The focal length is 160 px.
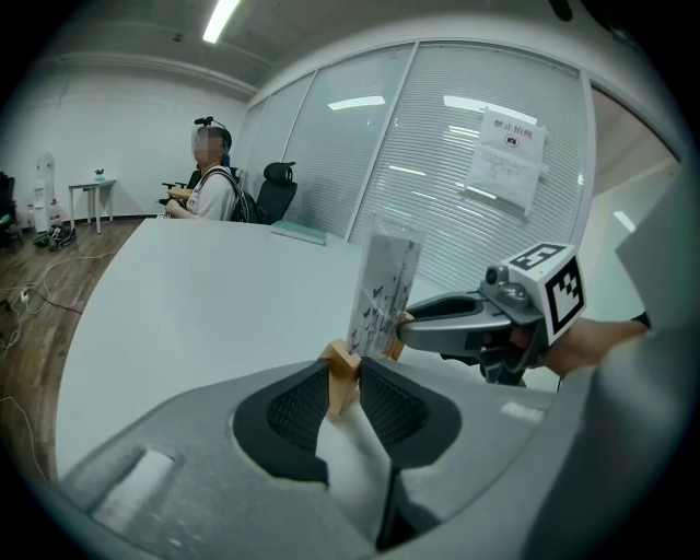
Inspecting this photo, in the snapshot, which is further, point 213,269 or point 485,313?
point 213,269

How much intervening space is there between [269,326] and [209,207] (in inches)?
33.56

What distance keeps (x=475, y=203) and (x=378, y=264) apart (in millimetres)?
849

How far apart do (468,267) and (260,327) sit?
85.1 cm

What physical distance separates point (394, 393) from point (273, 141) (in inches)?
95.41

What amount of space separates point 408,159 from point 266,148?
6.316ft

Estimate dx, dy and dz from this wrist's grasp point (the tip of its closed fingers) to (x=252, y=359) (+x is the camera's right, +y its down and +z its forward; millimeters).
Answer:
(-127, 49, 66)

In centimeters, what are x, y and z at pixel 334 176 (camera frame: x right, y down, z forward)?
(-9.9, -73.0, 108.6)

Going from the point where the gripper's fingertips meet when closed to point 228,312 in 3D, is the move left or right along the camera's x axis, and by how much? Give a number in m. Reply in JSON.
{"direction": "left", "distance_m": 0.199}

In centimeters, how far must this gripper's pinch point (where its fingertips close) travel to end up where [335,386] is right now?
3.6

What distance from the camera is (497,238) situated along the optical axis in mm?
592

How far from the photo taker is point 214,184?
661 mm

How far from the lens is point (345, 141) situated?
0.99 meters

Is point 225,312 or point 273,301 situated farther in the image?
point 273,301

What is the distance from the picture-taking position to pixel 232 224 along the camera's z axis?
622 millimetres

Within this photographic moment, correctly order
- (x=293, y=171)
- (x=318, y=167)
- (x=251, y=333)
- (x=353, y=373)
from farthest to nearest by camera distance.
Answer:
(x=293, y=171), (x=318, y=167), (x=251, y=333), (x=353, y=373)

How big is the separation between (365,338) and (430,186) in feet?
2.98

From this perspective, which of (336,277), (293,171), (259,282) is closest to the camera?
(259,282)

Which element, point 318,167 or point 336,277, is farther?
point 318,167

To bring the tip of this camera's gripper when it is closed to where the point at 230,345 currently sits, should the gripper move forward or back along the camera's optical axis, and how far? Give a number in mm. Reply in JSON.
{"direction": "forward", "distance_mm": 71}

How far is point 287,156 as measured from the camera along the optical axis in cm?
140.8

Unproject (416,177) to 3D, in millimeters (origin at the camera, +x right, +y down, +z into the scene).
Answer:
(367, -536, 772)

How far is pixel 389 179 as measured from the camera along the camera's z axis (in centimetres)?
85.9

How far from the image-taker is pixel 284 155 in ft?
4.68

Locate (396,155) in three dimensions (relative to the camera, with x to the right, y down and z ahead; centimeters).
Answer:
(28.2, -70.5, 81.1)

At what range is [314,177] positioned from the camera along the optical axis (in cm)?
120.3

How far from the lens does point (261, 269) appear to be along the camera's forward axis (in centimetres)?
37.8
